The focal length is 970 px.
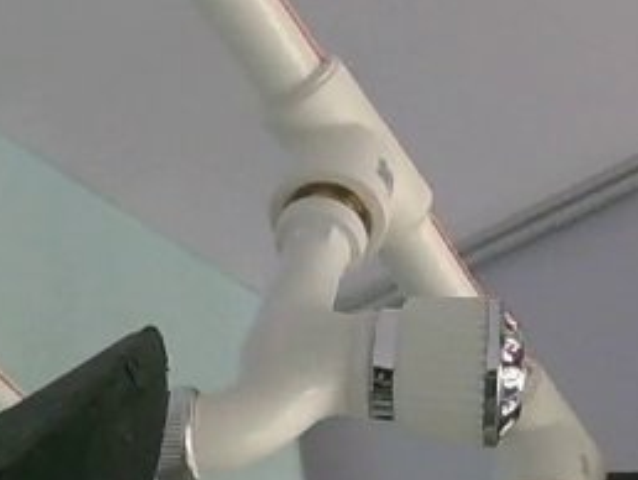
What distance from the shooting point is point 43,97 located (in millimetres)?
817

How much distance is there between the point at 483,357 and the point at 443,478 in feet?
2.605

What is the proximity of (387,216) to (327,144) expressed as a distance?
30mm

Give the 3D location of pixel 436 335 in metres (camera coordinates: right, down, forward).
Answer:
(0.029, 0.023, 0.237)

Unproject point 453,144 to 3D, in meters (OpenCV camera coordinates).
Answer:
(0.133, -0.093, 0.937)

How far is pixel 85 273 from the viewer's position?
2.761 feet

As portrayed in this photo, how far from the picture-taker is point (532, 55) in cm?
85.3

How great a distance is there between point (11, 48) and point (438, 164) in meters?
0.408

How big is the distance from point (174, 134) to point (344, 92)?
22.47 inches

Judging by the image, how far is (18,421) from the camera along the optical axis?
4.35 inches

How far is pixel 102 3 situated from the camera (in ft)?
2.458

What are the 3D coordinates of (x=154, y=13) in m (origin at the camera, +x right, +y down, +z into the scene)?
(-0.125, -0.175, 0.764)

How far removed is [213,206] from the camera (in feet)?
3.156

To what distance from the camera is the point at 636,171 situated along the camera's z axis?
3.265ft

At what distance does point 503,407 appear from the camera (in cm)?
23.2

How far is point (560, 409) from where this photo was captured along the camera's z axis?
38.5 centimetres

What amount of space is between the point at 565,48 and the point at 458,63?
99 millimetres
